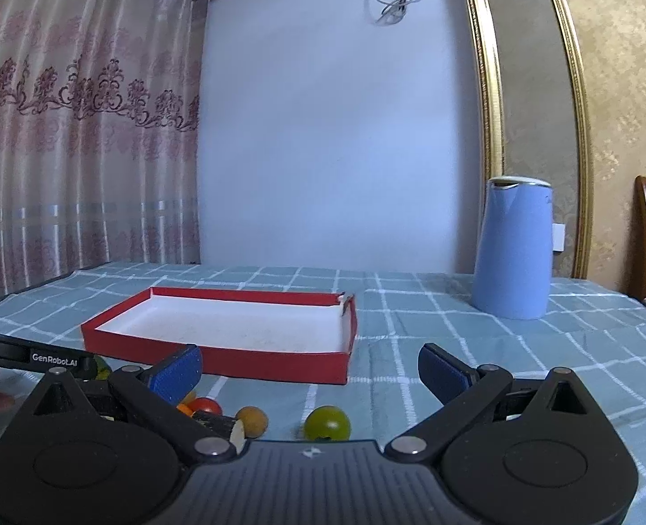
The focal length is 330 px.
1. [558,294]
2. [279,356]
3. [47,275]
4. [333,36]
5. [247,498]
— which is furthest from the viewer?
[333,36]

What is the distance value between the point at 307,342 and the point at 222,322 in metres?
0.13

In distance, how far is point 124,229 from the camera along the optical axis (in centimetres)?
113.1

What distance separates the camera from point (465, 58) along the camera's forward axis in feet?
3.26

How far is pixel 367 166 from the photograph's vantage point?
1200 mm

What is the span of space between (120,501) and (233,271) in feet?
2.46

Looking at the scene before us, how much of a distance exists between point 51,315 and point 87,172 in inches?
31.36

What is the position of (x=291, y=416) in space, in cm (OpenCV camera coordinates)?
(-2.6, 12.9, 26.1)

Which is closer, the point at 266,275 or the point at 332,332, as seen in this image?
the point at 332,332

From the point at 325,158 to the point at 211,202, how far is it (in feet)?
1.86

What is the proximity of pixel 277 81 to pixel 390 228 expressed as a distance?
0.77 meters

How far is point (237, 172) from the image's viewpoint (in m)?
1.38

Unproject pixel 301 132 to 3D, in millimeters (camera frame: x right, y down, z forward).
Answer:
(-81, -513, 1262)

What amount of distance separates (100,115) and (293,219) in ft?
2.85

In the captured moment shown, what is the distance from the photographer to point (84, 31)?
76.7 centimetres

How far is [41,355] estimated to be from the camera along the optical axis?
0.17 m

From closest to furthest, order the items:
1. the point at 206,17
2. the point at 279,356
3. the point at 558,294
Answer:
the point at 279,356
the point at 558,294
the point at 206,17

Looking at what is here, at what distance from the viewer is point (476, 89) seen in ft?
3.19

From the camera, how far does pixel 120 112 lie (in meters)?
1.00

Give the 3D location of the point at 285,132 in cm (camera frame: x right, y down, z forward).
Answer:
(-14.9, -52.3, 128.4)

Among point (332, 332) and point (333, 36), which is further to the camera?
point (333, 36)

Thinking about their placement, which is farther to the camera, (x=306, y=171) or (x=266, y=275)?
(x=306, y=171)

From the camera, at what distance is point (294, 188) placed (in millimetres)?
1310
